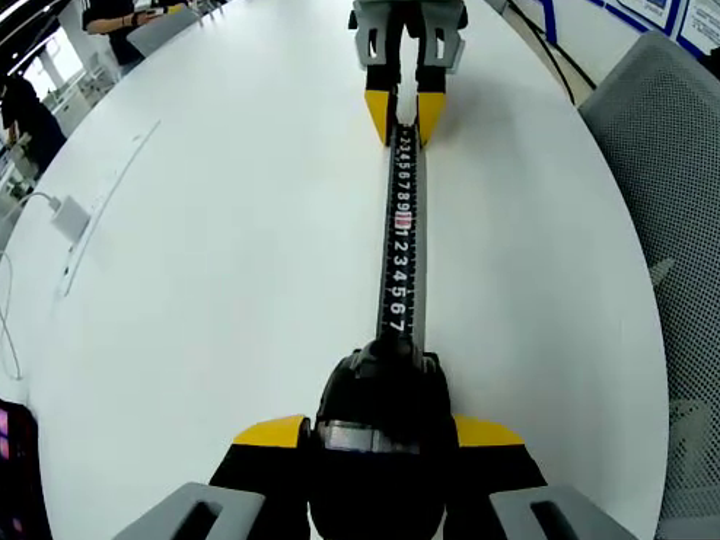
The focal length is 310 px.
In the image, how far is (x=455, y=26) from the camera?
0.17m

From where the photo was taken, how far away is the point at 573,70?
1850mm

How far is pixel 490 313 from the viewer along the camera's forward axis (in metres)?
0.17

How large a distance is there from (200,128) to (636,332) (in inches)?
19.54

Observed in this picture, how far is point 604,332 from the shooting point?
0.15 m

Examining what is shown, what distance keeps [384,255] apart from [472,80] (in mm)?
266

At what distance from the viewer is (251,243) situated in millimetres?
225

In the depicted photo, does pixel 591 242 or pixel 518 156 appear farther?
pixel 518 156

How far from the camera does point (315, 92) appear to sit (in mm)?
322

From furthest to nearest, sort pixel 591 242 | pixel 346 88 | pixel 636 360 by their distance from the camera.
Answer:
pixel 346 88 > pixel 591 242 > pixel 636 360

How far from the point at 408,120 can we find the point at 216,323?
0.24 metres

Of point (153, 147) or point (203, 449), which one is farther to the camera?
point (153, 147)

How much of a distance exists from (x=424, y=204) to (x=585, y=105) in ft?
0.85

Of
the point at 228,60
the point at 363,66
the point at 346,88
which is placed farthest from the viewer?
the point at 228,60

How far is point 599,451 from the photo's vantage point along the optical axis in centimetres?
12.2

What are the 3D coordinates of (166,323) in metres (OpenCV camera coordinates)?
(-0.151, 0.040, 0.204)

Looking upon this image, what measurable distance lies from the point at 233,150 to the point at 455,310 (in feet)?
0.88

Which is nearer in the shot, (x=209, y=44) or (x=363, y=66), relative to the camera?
(x=363, y=66)

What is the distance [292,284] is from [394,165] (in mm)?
120

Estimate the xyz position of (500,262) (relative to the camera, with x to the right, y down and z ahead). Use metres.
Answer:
(0.093, -0.005, 0.190)

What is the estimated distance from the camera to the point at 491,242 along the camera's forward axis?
0.20 meters

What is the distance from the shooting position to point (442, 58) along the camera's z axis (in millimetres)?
193

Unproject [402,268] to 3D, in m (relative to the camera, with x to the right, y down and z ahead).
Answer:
(0.027, -0.001, 0.191)
